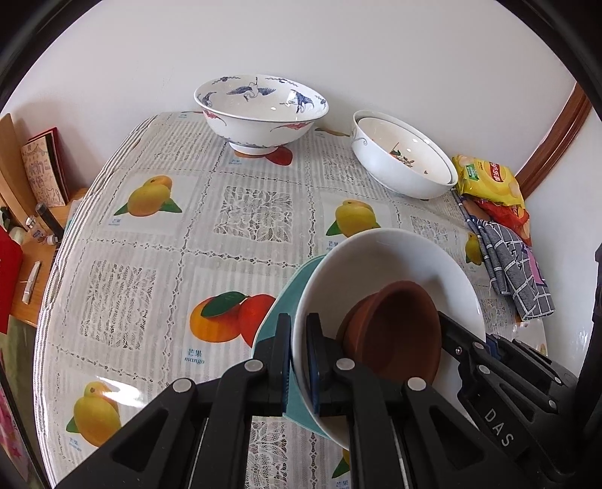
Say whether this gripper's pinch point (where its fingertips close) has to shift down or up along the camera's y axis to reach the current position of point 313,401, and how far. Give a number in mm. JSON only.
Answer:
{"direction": "down", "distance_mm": 17}

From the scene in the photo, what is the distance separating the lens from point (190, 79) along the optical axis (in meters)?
0.28

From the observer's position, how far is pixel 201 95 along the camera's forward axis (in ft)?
0.74

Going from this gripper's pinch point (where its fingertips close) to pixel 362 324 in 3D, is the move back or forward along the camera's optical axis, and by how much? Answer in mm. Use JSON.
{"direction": "back", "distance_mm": 37}

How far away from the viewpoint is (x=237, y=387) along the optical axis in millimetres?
66

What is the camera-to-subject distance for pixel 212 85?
0.809ft

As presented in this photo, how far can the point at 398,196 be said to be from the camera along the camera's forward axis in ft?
1.07

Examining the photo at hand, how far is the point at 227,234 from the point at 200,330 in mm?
98

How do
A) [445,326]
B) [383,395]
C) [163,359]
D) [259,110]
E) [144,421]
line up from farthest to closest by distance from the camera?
[259,110] > [163,359] > [445,326] > [383,395] > [144,421]

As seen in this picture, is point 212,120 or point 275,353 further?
point 212,120

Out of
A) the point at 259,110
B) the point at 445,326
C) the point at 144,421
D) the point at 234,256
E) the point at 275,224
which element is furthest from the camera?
the point at 259,110

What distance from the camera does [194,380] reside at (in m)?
0.15

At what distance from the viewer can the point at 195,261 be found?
0.661ft

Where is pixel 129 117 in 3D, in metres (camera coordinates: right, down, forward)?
(-0.338, -0.291, 0.305)

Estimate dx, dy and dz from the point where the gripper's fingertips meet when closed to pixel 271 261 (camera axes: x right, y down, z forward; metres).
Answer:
(-0.024, -0.035, 0.089)

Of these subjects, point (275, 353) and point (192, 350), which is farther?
point (192, 350)

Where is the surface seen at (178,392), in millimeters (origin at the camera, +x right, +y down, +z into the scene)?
(-39, 43, 60)

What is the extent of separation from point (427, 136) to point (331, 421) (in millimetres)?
539

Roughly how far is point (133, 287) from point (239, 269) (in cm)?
10.5

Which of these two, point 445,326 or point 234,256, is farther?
point 234,256

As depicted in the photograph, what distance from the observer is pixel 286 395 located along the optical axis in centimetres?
7.1

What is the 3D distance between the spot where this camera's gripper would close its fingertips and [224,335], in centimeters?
8.1

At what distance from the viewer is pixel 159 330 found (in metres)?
0.16

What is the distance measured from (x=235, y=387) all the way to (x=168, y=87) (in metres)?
0.47

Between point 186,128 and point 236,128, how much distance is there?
15.4 centimetres

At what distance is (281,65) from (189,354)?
42.5 cm

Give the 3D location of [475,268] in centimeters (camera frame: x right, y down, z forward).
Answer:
(29.4, 1.1, 29.9)
